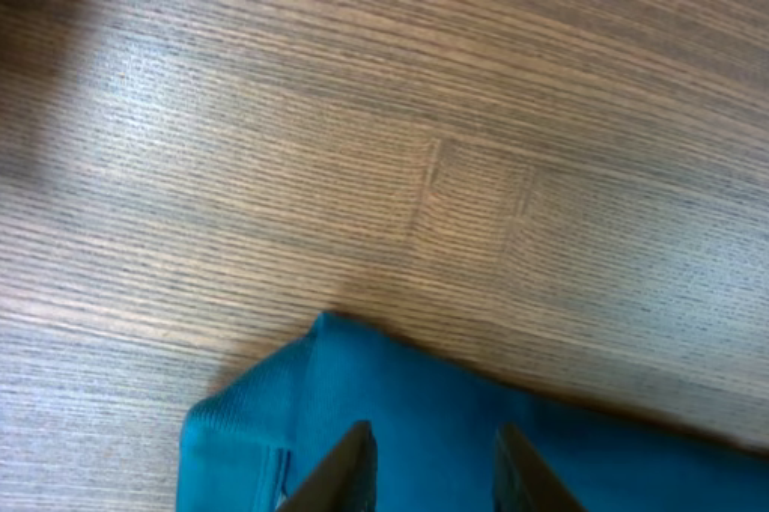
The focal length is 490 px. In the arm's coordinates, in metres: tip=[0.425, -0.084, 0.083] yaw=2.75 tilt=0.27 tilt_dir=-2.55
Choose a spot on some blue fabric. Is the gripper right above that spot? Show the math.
Blue fabric: at (670, 488)
Where the gripper would land: (399, 303)
Error right in the image ≈ 0.111 m
Error up in the image ≈ -0.078 m
Image right, in the arm's axes = (cos(yaw), sin(yaw)) = (cos(2.75), sin(2.75)) = (-0.924, 0.382)
Image up, in the arm's axes = (-sin(yaw), cos(yaw)) = (-0.382, -0.924)
Move = error right * image right + error up * image up = 0.111 * (-0.924, 0.382) + (-0.078) * (-0.382, -0.924) = (-0.073, 0.114) m
Goal = tip + move = (0.425, -0.084) + (-0.073, 0.114) = (0.352, 0.030) m
Length of the move = sqrt((-0.073)^2 + 0.114^2) = 0.135 m
Lined up (within 0.02 m)? 0.135 >= 0.02, so no
